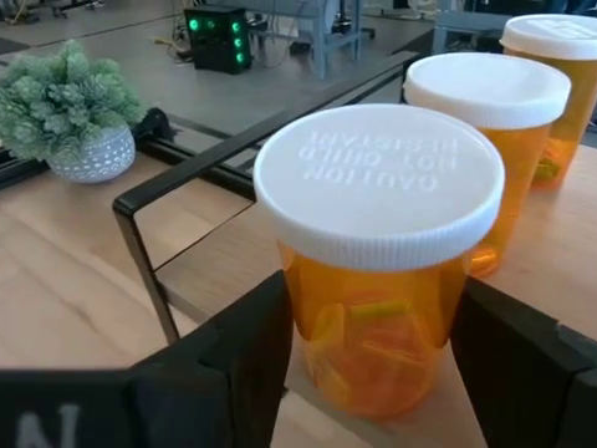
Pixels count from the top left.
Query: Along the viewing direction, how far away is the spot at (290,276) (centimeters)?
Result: 8.4 cm
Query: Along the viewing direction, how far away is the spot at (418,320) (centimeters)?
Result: 7.9 cm
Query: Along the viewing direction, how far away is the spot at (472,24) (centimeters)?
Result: 259.9 cm
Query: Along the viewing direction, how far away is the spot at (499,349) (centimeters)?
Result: 7.5 cm
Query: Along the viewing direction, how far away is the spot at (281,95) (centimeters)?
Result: 300.3 cm
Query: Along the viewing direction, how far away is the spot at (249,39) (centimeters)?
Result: 364.0 cm
